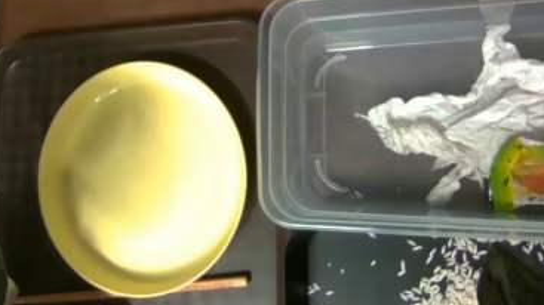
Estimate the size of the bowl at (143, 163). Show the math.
Real span ≈ 18.6 cm
Opposite edges: (142, 62), (142, 296)
Span in the image = 296 - 62 = 234 px
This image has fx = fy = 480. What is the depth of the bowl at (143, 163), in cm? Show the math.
Depth = focal length · real span / span in the image = 480 · 18.6 / 234 = 38.2 cm
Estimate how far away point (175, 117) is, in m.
0.398
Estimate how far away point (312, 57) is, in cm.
35.3
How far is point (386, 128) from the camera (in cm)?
32.9
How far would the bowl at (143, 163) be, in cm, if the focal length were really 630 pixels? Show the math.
Depth = focal length · real span / span in the image = 630 · 18.6 / 234 = 50.1 cm
